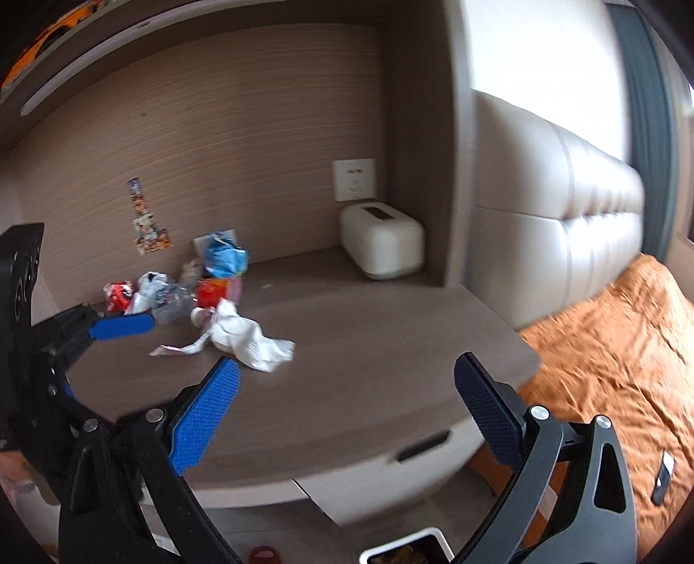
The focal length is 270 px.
Query: Tell me the distance from the viewpoint to point <236, 266>.
[a] 0.219 metres
[b] 0.107 metres
[c] 0.447 metres
Result: [c]
Query: Tell me the distance from the viewpoint to point <263, 472>.
[a] 0.107 metres
[b] 0.185 metres
Result: [b]
Query: Tell me the distance from the viewpoint to point <315, 281>.
[a] 0.714 metres
[b] 0.462 metres
[c] 1.103 metres
Result: [b]
Query: Tell me the distance from the viewpoint to point <120, 296>.
[a] 0.379 metres
[b] 0.835 metres
Result: [a]
Query: Tell me the distance from the viewpoint to point <519, 233>.
[a] 0.864 metres
[b] 0.161 metres
[c] 0.493 metres
[d] 0.282 metres
Result: [c]
Query: Tell me the distance from the viewpoint to point <524, 236>.
[a] 0.493 metres
[b] 0.271 metres
[c] 0.149 metres
Result: [a]
